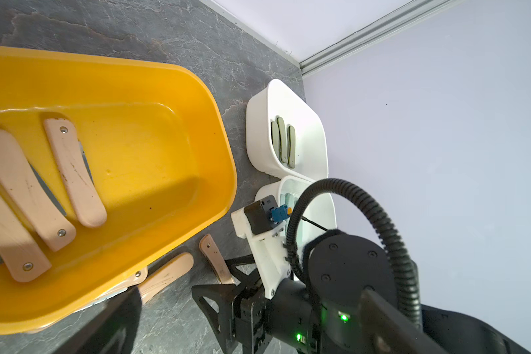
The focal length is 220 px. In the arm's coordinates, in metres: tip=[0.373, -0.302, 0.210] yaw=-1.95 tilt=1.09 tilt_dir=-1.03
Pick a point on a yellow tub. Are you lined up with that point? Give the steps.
Yellow tub: pixel (143, 112)
Where the gripper would land, going straight down: (120, 282)
Gap right in the picture ≈ 0.022 m
Gap up in the picture ≈ 0.175 m
Picture right, in the arm's axes = (cos(yaw), sin(yaw)) = (cos(-1.95), sin(-1.95)) = (-0.370, -0.929)
Picture up, in the arm's axes = (-sin(yaw), cos(yaw)) = (0.929, -0.370)
Move = gap right · picture right + gap up · picture up = 0.022 · (-0.370, -0.929) + 0.175 · (0.929, -0.370) = (0.154, -0.085) m
New position = tip + move = (0.373, -0.302) + (0.154, -0.085) = (0.527, -0.387) m
Distance to move = √(0.154² + (-0.085)²) = 0.176 m
Lined up (within 0.02 m)? 0.176 ≥ 0.02, so no
